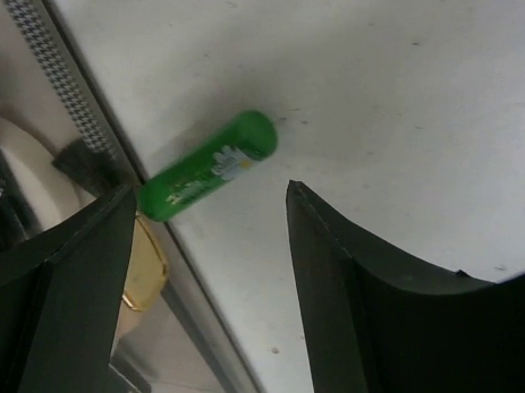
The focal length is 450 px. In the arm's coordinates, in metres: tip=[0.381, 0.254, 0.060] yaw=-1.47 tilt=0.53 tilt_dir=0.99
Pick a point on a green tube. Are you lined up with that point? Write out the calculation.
Green tube: at (244, 142)
Where the gripper would land: (226, 170)
Error right in the picture ≈ 0.006 m
Error up in the picture ≈ 0.012 m
Picture right, in the arm's axes = (cos(yaw), sin(yaw)) = (cos(-1.47), sin(-1.47)) = (0.101, -0.995)
Picture up, in the arm's axes = (-sin(yaw), cos(yaw)) = (0.995, 0.101)
Move = error right * picture right + error up * picture up = 0.006 * (0.101, -0.995) + 0.012 * (0.995, 0.101) = (0.013, -0.005) m
Goal = tip + move = (0.381, 0.254) + (0.013, -0.005) = (0.394, 0.249) m
Distance to move = sqrt(0.013^2 + (-0.005)^2) = 0.014 m
Lined up (within 0.02 m)? 0.014 < 0.02, so yes
